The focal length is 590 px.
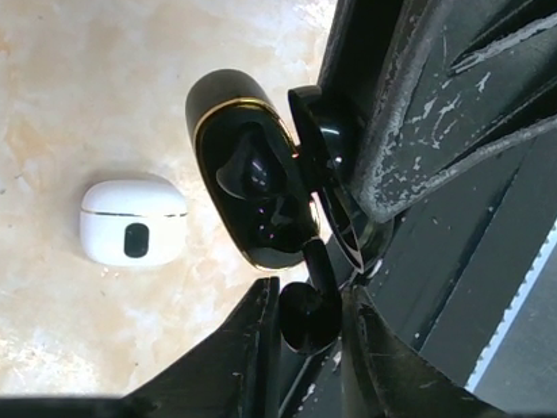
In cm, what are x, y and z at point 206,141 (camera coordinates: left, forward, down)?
(1.6, 13.4, -1.5)

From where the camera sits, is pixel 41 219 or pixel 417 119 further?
pixel 41 219

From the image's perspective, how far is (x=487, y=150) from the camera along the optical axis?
123 mm

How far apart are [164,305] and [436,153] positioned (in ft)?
0.813

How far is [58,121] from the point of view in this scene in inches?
11.81

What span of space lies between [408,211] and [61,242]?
210 millimetres

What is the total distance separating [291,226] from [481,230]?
0.291 metres

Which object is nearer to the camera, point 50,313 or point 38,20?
point 38,20

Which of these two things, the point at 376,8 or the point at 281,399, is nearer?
the point at 376,8

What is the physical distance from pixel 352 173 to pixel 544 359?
1.286 feet

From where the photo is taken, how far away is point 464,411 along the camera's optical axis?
73 millimetres

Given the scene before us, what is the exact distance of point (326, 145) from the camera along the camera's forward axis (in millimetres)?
124

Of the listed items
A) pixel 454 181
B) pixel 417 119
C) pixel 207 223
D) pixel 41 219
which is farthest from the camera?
pixel 454 181

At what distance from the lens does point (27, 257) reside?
0.310 meters

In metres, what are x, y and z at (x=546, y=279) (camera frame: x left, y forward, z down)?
(-0.201, 0.425, 0.053)

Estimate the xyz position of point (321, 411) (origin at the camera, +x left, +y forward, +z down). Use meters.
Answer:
(-0.029, 0.390, 0.137)

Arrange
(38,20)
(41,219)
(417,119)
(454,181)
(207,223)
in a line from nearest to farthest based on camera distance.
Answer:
(417,119) < (38,20) < (41,219) < (207,223) < (454,181)

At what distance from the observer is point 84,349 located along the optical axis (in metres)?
0.331

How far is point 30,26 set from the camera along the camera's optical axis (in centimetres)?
28.7

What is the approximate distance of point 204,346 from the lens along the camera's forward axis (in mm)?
101

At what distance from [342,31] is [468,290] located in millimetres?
314

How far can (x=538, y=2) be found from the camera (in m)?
0.106
